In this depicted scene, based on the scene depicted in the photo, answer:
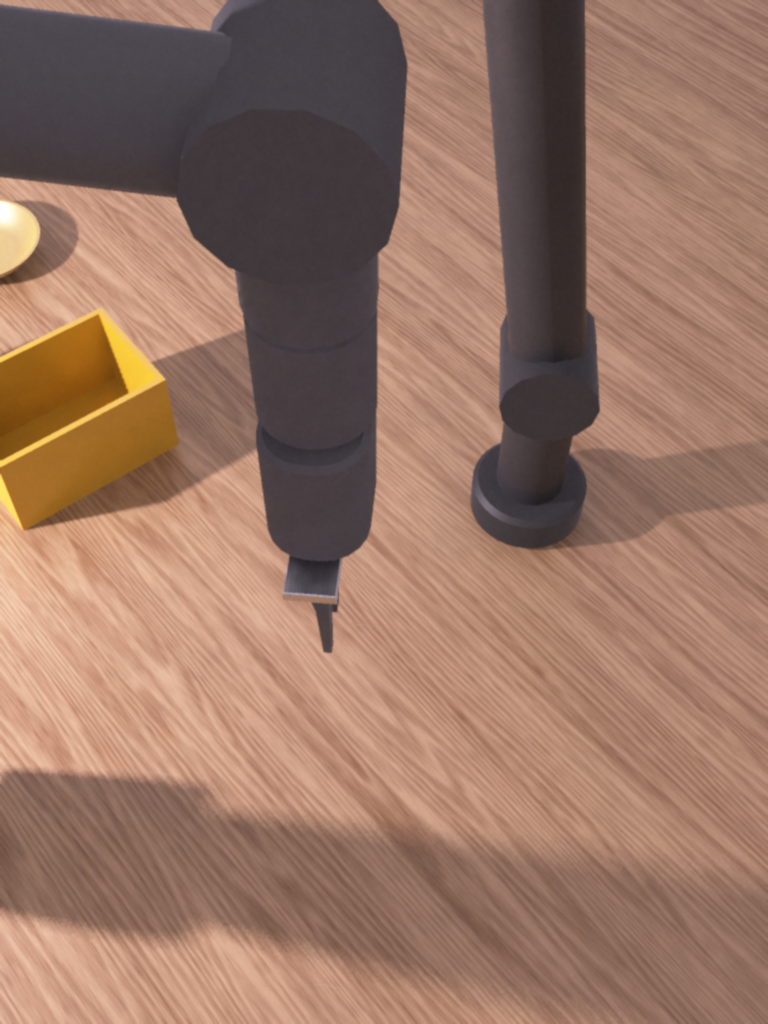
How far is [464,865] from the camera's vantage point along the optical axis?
2.604 feet

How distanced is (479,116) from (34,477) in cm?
63.9

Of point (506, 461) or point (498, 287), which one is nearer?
point (506, 461)

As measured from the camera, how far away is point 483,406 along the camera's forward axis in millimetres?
1030

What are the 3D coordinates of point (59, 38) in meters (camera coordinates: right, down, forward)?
(-0.090, -0.131, 0.335)

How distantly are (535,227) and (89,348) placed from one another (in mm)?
445

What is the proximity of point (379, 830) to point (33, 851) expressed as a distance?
0.752 feet

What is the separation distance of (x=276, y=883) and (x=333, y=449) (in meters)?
0.429

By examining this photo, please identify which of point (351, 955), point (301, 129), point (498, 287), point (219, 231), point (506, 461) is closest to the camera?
point (301, 129)

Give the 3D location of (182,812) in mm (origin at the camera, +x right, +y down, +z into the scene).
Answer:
(-136, 203, 814)

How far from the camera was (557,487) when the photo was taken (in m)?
0.919

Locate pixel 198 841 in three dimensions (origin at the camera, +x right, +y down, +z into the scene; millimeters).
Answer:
(-123, 219, 802)

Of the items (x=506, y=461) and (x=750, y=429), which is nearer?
(x=506, y=461)

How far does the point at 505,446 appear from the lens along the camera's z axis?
0.892 meters

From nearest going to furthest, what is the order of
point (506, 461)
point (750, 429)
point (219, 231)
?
point (219, 231), point (506, 461), point (750, 429)

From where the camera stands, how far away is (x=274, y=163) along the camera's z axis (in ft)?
1.080

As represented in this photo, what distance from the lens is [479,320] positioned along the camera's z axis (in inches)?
42.92

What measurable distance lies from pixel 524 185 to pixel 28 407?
1.641ft

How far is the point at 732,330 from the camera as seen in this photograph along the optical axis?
42.70 inches

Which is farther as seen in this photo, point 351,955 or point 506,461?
point 506,461

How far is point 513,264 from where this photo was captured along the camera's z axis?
29.13 inches

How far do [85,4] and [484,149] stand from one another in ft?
1.695

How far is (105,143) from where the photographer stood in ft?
1.116
